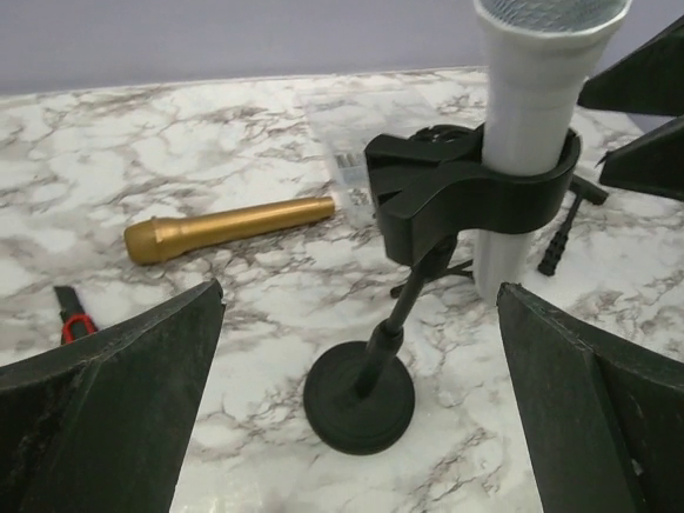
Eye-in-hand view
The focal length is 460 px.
By how much, and which way, is the gold microphone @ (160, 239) off to the side of the gripper (inches)?
=> My estimate is 8.6in to the left.
how far ahead of the gripper tips is the gold microphone along its axis
Measure in inches.
=> About 8.6in along the axis.
